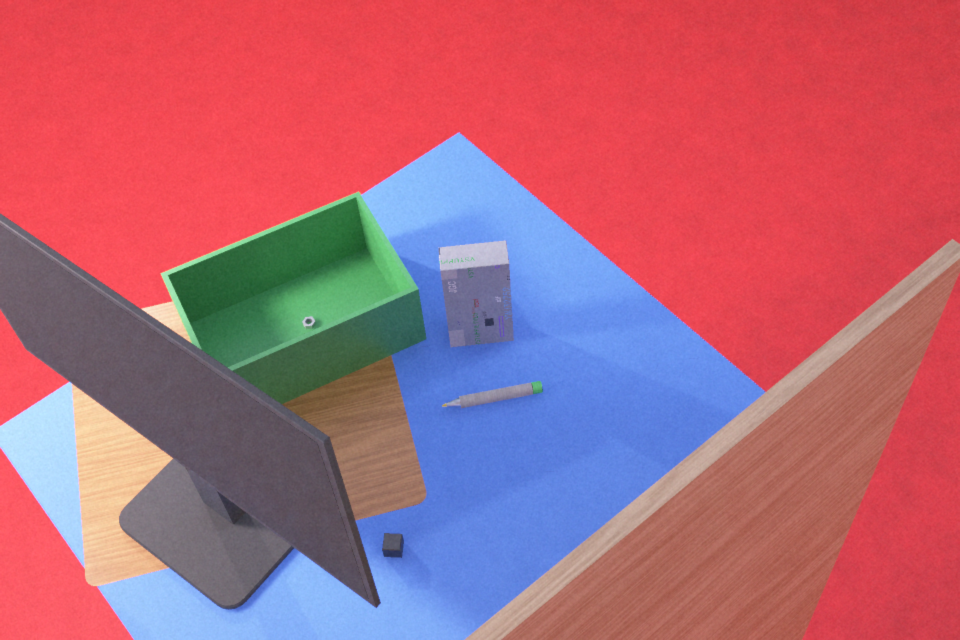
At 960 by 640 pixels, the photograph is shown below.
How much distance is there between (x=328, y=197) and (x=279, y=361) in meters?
1.41

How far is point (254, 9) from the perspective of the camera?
134.25 inches

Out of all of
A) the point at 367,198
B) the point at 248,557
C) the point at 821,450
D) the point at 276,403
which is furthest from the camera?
the point at 367,198

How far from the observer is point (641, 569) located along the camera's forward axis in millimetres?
1162

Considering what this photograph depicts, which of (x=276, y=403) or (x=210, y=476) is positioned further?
(x=210, y=476)

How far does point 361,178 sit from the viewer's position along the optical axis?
3.02 meters

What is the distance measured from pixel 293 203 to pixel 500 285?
1.45 m

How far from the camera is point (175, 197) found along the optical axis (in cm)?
302.2

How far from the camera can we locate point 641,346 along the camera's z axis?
173.1 centimetres

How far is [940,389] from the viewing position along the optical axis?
258.9 cm

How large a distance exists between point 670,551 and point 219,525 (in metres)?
0.66

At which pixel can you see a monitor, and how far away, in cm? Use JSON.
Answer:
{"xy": [191, 428], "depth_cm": 133.3}

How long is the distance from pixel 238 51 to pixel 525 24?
2.541 ft

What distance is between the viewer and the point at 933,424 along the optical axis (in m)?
2.54

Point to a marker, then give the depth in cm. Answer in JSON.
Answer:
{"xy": [496, 395], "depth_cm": 167.9}

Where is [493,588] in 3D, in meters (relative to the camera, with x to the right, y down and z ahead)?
(0.017, 0.334, 1.534)

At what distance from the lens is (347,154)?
10.084ft

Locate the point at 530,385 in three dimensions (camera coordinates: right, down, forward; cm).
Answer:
(6.9, 8.9, 168.4)

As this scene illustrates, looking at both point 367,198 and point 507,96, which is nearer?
point 367,198
